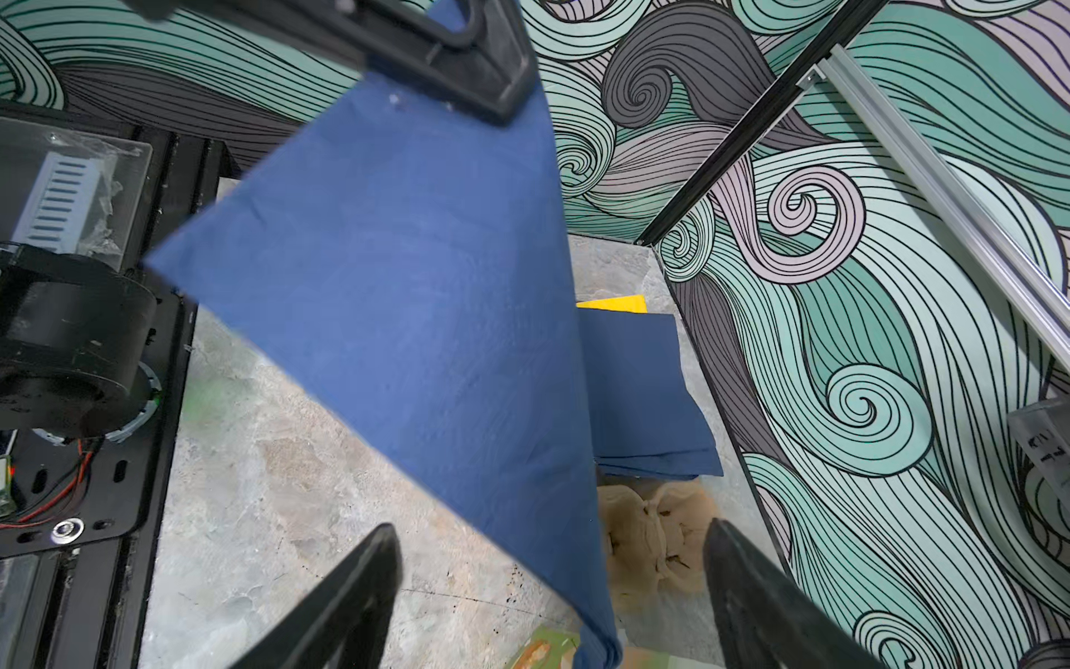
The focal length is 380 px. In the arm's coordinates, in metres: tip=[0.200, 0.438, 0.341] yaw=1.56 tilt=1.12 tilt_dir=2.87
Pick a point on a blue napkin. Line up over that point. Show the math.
Blue napkin: pixel (405, 324)
Where the gripper would land: (373, 583)
Gap right in the picture ≈ -0.045 m (measured parallel to the ground, though from here the point appears right of the landing spot)
Gap up in the picture ≈ 0.031 m
Picture right, in the arm's axes = (cos(yaw), sin(yaw)) = (cos(1.56), sin(1.56)) = (0.011, 1.000)
Picture up, in the arm's axes = (-sin(yaw), cos(yaw)) = (-1.000, 0.011)
Move = gap right * picture right + gap up * picture up = -0.045 * (0.011, 1.000) + 0.031 * (-1.000, 0.011) = (-0.031, -0.045) m
New position = tip + move = (0.200, 0.438) + (-0.031, -0.045) = (0.169, 0.393) m
Length of the move = sqrt((-0.031)^2 + (-0.045)^2) = 0.055 m
Lined up before moving (within 0.02 m)? 0.055 >= 0.02, so no
